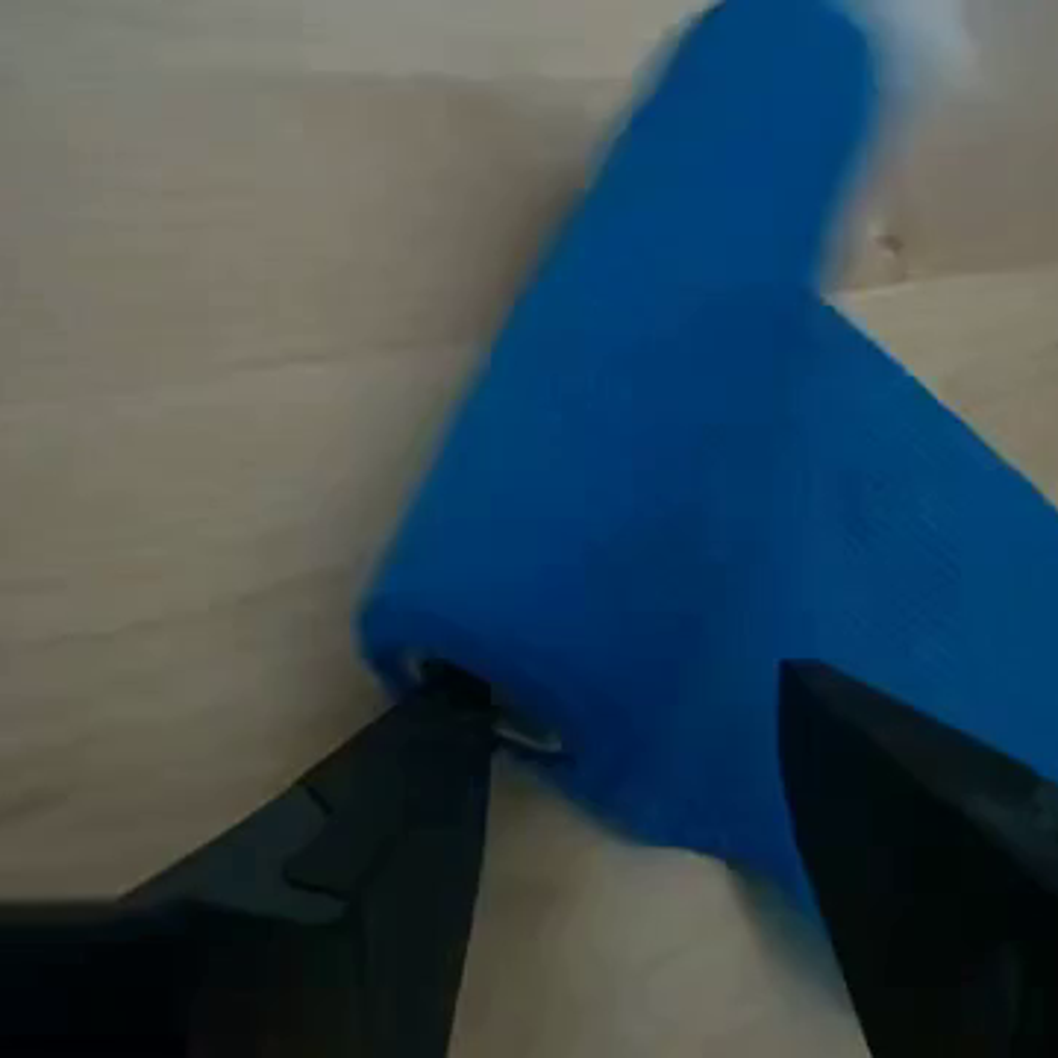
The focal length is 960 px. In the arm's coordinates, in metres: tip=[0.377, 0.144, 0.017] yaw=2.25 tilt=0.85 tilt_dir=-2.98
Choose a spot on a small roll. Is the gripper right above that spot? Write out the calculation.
Small roll: at (612, 559)
Spot straight below the gripper: (609, 710)
Error right in the picture ≈ -0.001 m
Error up in the picture ≈ 0.018 m
Picture right, in the arm's axes = (cos(yaw), sin(yaw)) = (cos(2.25), sin(2.25)) = (-0.628, 0.778)
Picture up, in the arm's axes = (-sin(yaw), cos(yaw)) = (-0.778, -0.628)
Move = error right · picture right + error up · picture up = -0.001 · (-0.628, 0.778) + 0.018 · (-0.778, -0.628) = (-0.013, -0.012) m
Goal = tip + move = (0.377, 0.144) + (-0.013, -0.012) = (0.364, 0.132) m
Length of the move = √((-0.013)² + (-0.012)²) = 0.018 m
Lined up (within 0.02 m)? 0.018 < 0.02, so yes
